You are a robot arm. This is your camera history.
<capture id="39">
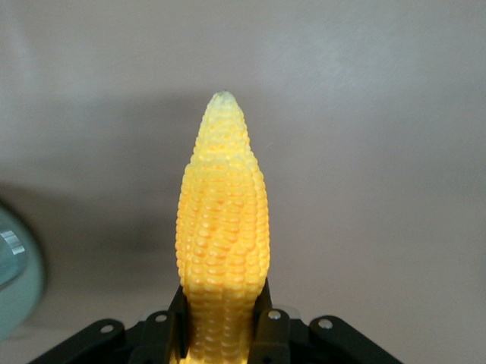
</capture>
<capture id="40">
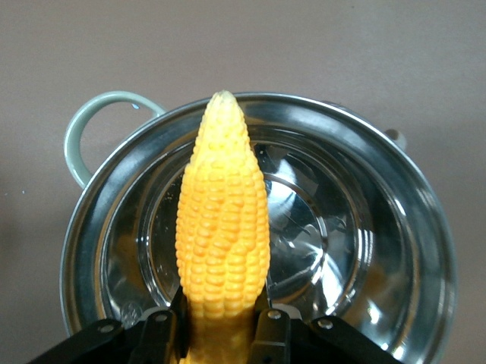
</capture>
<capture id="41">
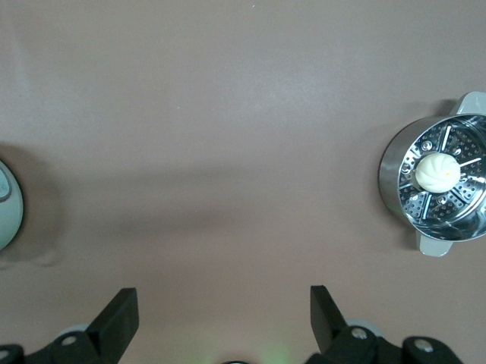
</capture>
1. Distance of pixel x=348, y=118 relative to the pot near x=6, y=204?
Around 0.670 m
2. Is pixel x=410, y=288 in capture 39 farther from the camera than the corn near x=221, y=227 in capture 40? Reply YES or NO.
YES
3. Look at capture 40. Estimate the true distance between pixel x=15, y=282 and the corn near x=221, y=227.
Around 0.319 m
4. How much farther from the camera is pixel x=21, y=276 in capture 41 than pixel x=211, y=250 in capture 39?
0.530 m
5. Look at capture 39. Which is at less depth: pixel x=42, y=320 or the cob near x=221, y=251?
The cob near x=221, y=251
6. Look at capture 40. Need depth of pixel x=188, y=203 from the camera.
Around 0.131 m
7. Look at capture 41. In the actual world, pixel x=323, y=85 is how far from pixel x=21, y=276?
Around 0.765 m
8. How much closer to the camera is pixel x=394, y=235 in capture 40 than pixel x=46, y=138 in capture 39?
0.173 m
